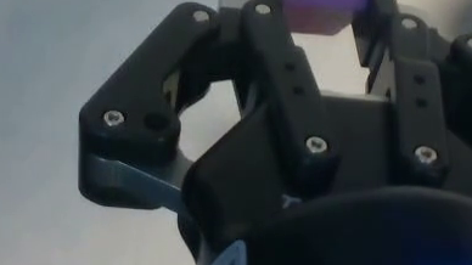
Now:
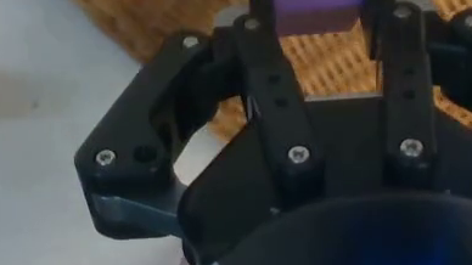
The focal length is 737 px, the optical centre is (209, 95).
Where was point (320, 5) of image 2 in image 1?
moved
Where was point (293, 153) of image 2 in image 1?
moved
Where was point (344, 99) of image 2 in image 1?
moved
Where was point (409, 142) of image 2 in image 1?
moved
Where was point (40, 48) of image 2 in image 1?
hidden
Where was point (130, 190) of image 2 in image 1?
moved
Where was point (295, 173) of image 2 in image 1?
moved
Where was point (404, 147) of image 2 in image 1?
moved
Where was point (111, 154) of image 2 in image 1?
moved
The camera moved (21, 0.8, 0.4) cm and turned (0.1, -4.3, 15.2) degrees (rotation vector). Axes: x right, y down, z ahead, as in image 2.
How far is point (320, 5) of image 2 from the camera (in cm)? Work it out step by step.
Match in image 1: it moved, so can't triangulate
Depth ~ 20.1 cm
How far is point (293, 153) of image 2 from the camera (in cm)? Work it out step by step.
Match in image 1: it moved, so can't triangulate
Depth ~ 13.6 cm
